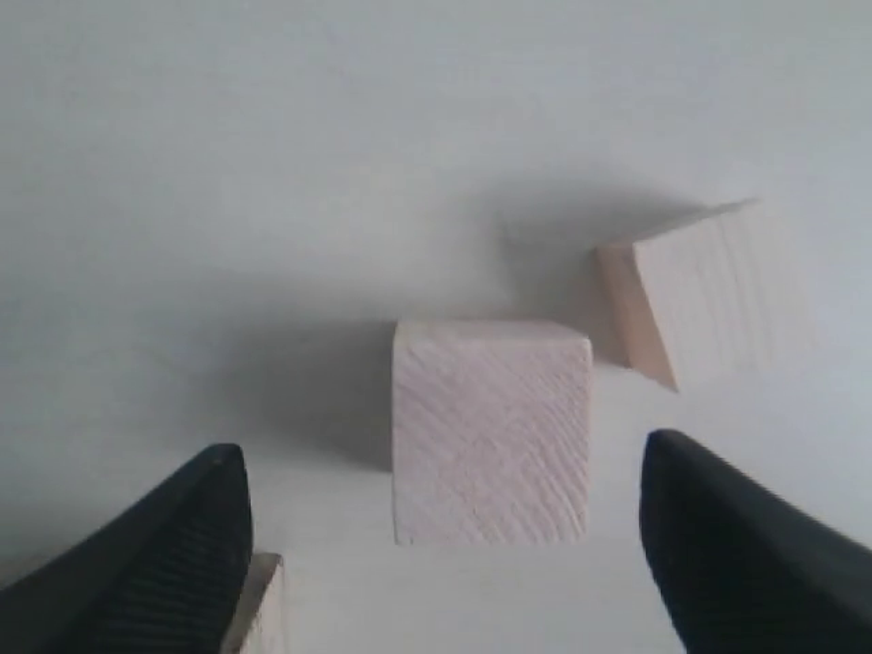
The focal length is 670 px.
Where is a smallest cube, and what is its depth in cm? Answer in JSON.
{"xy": [492, 394], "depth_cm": 16.2}
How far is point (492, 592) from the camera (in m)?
0.22
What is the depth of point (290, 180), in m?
0.21
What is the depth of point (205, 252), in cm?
20.8
